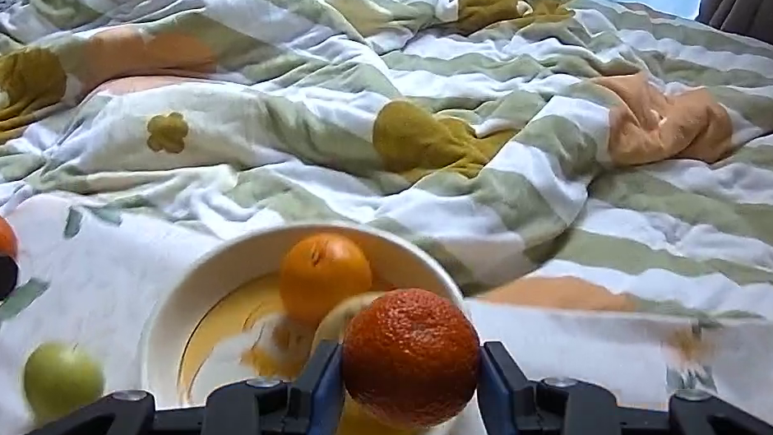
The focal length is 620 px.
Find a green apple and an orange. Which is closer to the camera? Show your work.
Green apple: pixel (62, 378), depth ≈ 30.6 cm
Orange: pixel (409, 349), depth ≈ 13.1 cm
Compare the depths: 13.1 < 30.6
Closer to the camera: orange
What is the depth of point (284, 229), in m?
0.405
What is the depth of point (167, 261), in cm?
43.1
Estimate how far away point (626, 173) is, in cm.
79.0
